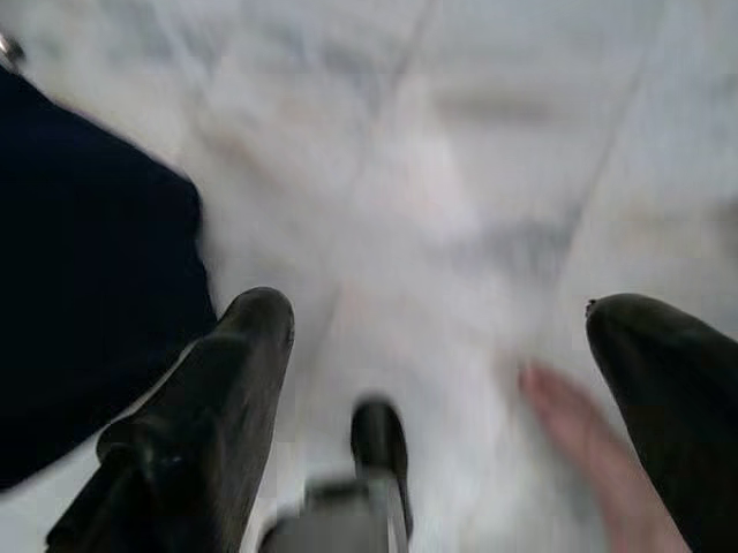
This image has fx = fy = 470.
Along the camera's viewing axis, pixel (x=344, y=199) is 69.3cm out.
Seen from the camera, pixel (x=454, y=529) lies at a depth of 61.0cm.
distance from pixel (x=344, y=199) to pixel (x=600, y=115) is roughly 39.5cm
The estimated depth of pixel (x=346, y=82) from the camera is 71.6cm.
distance from pixel (x=641, y=283) to pixel (x=162, y=148) is roughly 75.4cm
In camera coordinates, pixel (x=641, y=283) has a depth of 64.1cm.
In camera coordinates, pixel (x=600, y=115) has a depth of 67.5cm.
The photo places pixel (x=397, y=156) at a depth of 69.3cm.
